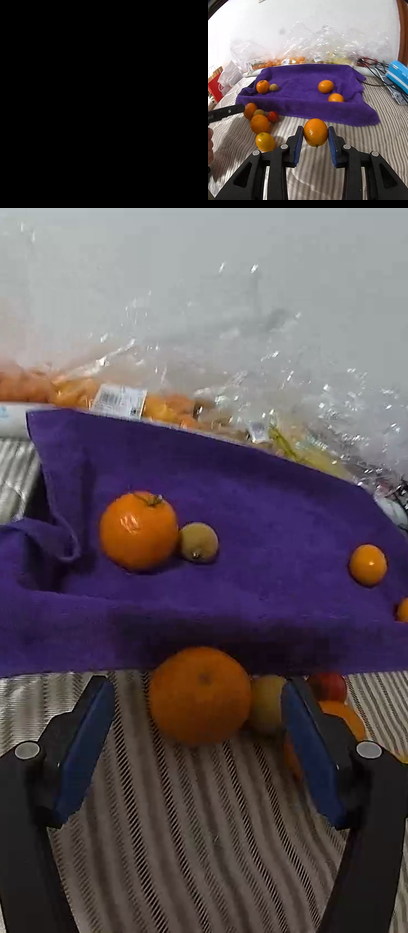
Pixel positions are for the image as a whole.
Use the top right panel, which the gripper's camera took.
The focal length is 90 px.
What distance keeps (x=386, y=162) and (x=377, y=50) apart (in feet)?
1.584

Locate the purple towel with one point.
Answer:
[301,98]

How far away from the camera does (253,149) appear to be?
0.463 ft

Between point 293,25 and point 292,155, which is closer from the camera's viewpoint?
point 292,155

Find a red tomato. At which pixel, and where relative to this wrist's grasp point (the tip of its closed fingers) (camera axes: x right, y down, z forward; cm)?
(272,116), offset (-8.3, -1.0, 5.4)

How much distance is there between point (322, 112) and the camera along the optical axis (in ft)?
0.557

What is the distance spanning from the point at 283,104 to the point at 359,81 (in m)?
0.228

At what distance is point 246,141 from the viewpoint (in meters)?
0.157

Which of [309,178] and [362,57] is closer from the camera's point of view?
[309,178]

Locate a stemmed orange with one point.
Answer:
(262, 86)

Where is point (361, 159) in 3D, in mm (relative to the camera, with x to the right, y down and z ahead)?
(43, 49, 57)

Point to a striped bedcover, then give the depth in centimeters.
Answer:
(390, 138), 11.6 centimeters

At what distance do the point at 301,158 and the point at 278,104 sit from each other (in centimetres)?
11.4

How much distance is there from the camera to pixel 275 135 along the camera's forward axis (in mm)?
165

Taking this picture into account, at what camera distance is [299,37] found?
39.1cm

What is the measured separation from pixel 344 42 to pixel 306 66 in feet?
0.642

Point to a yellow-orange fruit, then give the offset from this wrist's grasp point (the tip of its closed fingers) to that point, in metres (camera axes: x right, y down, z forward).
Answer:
(265,141), offset (-0.080, 0.021, 0.001)

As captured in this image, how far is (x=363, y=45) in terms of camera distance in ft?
1.049

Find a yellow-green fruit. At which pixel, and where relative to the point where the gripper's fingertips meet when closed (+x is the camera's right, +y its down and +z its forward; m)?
(259,112), offset (-0.119, -0.017, 0.062)

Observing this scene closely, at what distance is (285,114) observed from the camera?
0.197 m

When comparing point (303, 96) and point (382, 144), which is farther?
point (303, 96)

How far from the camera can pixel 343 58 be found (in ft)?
0.991

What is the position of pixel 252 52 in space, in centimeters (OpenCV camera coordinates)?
(-28.1, -23.9, 37.1)
